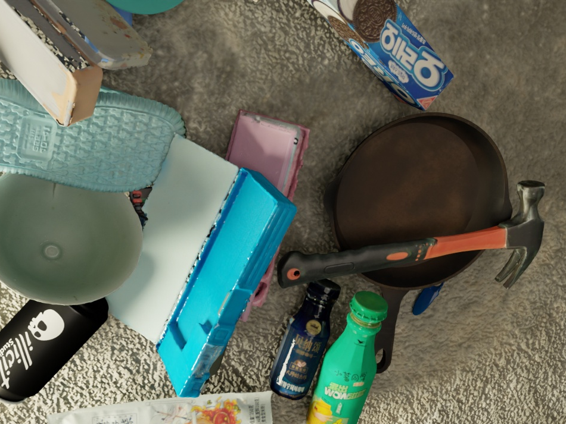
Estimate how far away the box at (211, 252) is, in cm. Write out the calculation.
Opposite edges: (268, 181), (169, 380)
True span across the line of sight ≈ 24.8 cm
Apparent span = √((268 − 169)² + (380 − 181)²) = 222 px
Focal length ≈ 550 px
Distance from the camera = focal length × true span ÷ apparent span = 550 × 24.8 ÷ 222 = 61.4 cm
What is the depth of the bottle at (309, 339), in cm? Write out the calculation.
Opposite edges: (329, 279), (283, 397)
True span across the line of sight ≈ 16.3 cm
Apparent span = √((329 − 283)² + (397 − 279)²) = 127 px
Distance from the camera = focal length × true span ÷ apparent span = 550 × 16.3 ÷ 127 = 70.6 cm
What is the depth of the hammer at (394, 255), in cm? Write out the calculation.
Opposite edges: (277, 280), (540, 199)
True span across the line of sight ≈ 33.5 cm
Apparent span = √((540 − 277)² + (280 − 199)²) = 275 px
Distance from the camera = focal length × true span ÷ apparent span = 550 × 33.5 ÷ 275 = 67.0 cm
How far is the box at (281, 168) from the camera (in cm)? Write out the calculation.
Opposite edges: (293, 123), (241, 319)
True span across the line of sight ≈ 23.5 cm
Apparent span = √((293 − 241)² + (319 − 123)²) = 203 px
Distance from the camera = focal length × true span ÷ apparent span = 550 × 23.5 ÷ 203 = 63.7 cm
